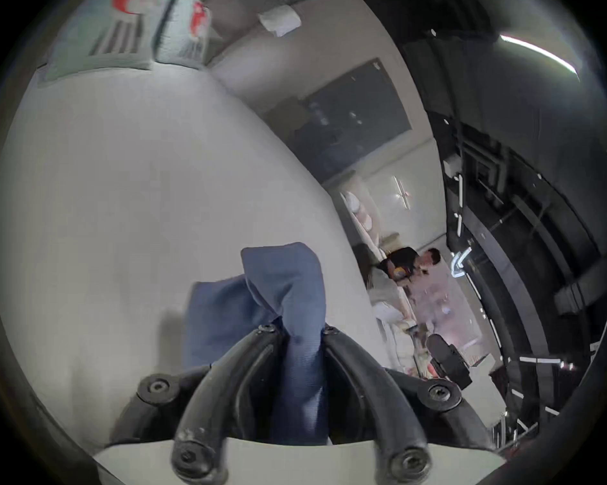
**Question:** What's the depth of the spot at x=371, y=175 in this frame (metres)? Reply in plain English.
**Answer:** Close to 3.21 metres.

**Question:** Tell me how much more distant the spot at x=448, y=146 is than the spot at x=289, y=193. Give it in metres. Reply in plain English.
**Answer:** 2.02 metres, approximately.

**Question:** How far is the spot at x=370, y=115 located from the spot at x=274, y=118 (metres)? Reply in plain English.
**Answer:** I get 1.75 metres.

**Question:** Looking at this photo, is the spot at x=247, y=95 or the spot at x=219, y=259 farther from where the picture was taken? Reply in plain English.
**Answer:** The farther one is the spot at x=247, y=95.

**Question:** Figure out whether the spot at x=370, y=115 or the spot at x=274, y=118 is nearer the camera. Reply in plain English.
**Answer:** I'd say the spot at x=274, y=118.

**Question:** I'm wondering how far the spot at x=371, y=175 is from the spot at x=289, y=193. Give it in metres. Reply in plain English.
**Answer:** ~3.04 metres

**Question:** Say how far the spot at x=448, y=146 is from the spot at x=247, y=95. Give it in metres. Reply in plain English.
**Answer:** approx 3.97 metres

